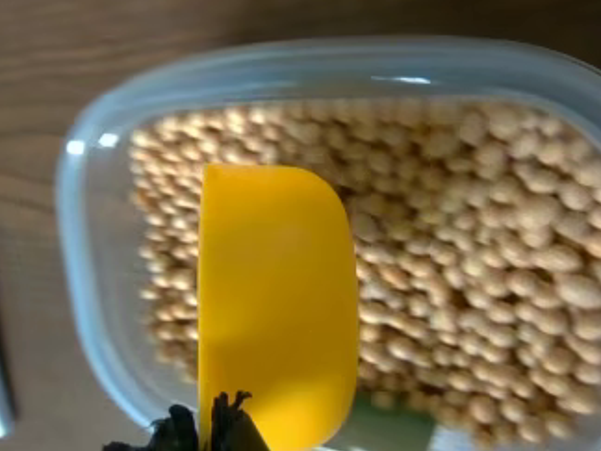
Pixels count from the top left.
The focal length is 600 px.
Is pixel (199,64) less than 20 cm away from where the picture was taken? yes
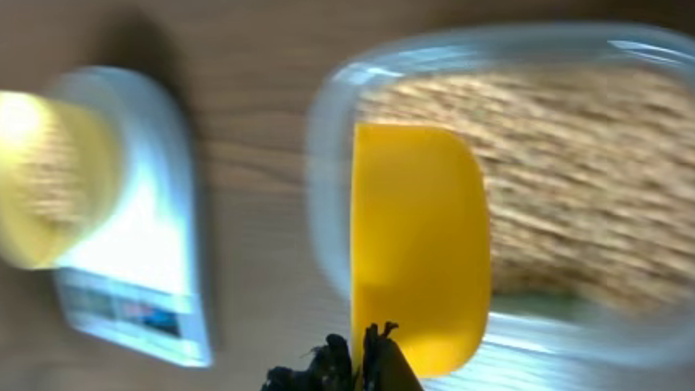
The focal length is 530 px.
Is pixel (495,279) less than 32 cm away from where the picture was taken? yes
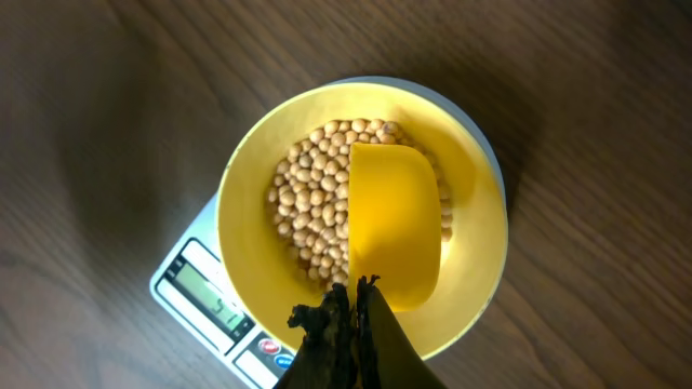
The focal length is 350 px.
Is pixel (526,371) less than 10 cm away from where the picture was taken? no
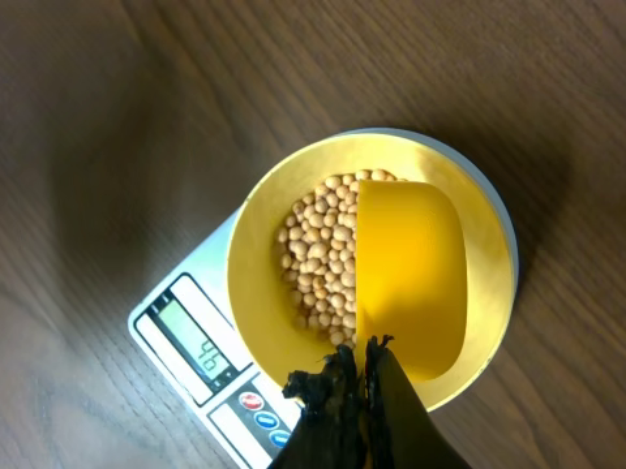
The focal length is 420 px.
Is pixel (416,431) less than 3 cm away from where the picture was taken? no
